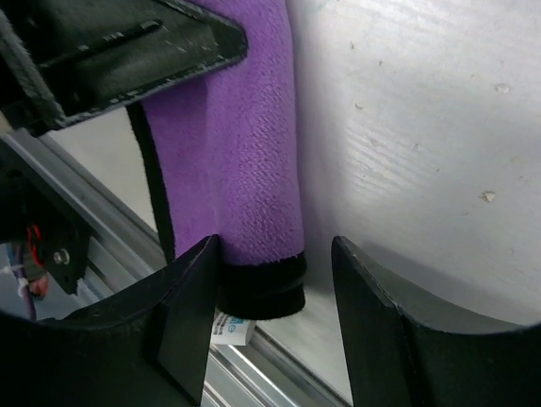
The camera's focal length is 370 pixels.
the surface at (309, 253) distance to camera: 17.4 centimetres
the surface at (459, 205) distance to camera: 13.1 centimetres
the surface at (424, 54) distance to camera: 12.9 centimetres
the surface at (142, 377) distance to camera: 6.7 centimetres
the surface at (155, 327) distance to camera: 7.3 centimetres
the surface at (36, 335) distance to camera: 4.3 centimetres
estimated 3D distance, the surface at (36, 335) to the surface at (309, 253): 13.9 centimetres
